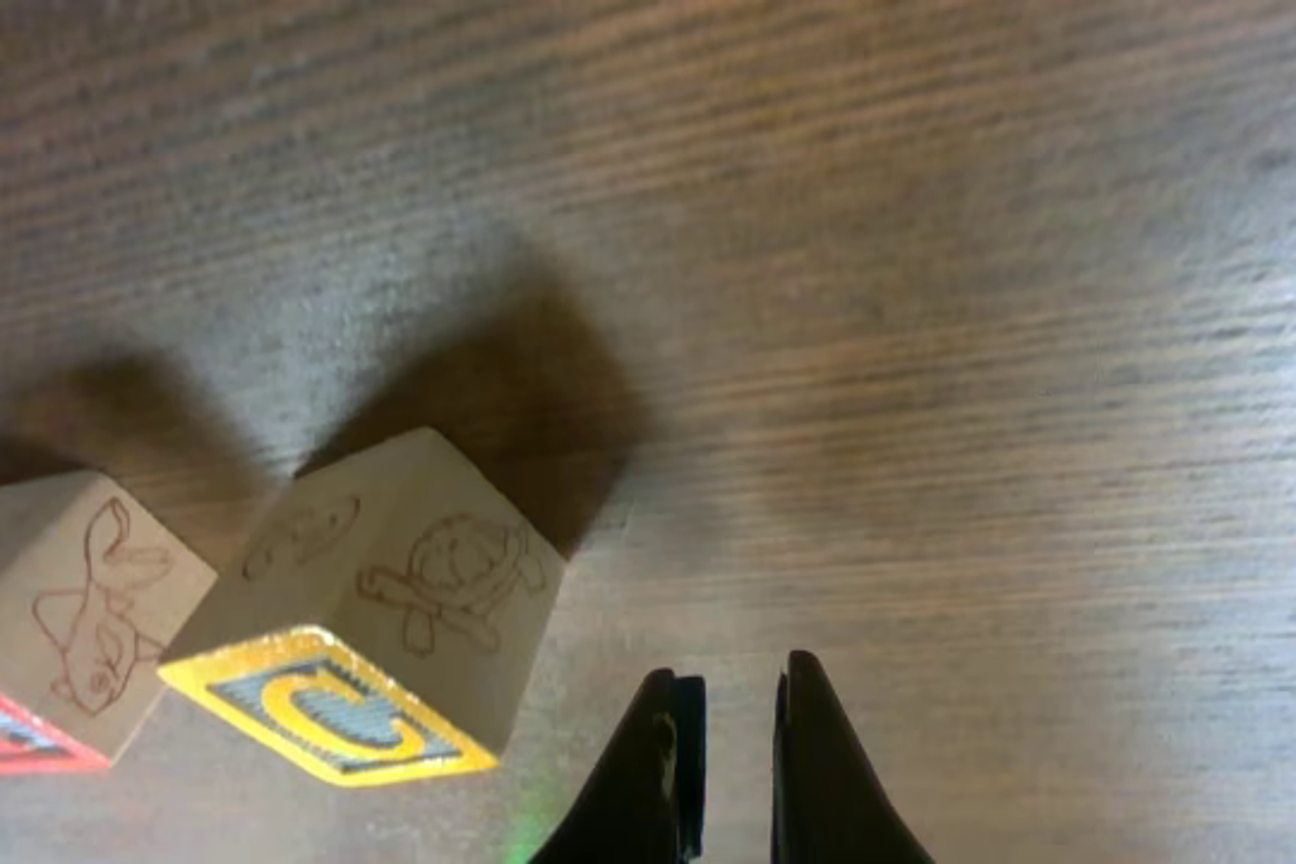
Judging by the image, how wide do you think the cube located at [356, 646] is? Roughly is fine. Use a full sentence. The width across the cube located at [356, 646] works out to 40 mm.
